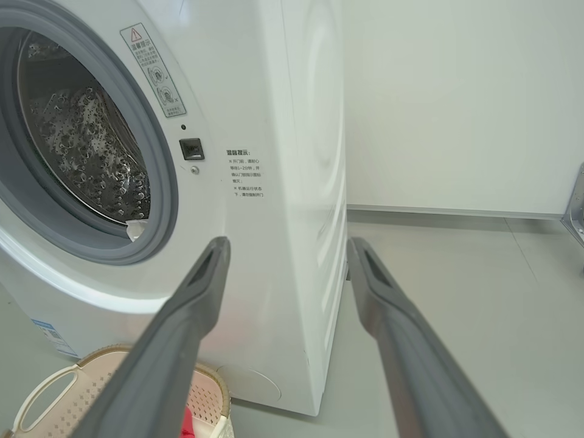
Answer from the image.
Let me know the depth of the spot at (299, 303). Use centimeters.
~33.0 cm
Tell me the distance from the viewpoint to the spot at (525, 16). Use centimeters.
~67.6 cm
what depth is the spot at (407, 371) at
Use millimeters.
~62 mm
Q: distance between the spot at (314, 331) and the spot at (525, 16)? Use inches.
~31.6 in
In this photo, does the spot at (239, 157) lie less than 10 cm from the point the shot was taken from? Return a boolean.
false
